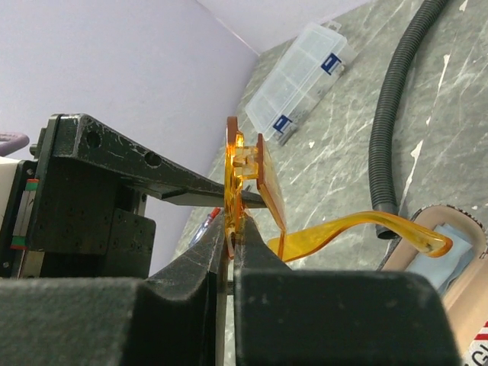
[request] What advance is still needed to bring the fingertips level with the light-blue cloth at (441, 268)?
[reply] Around 41 mm.
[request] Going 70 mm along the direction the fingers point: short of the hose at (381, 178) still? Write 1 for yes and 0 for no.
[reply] 1
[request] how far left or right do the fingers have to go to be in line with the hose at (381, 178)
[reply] Right: 148 mm.
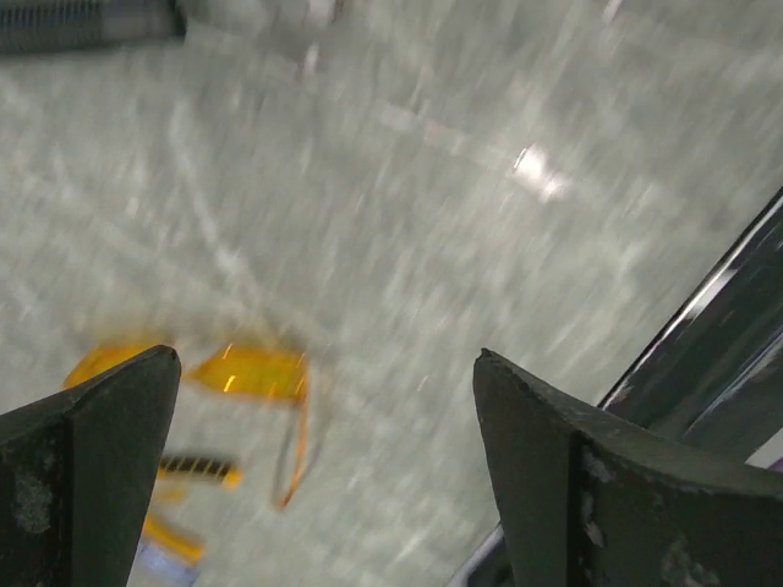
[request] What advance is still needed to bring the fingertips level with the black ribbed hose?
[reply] Around 160 mm.
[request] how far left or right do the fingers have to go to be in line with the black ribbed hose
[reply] Left: 122 mm.
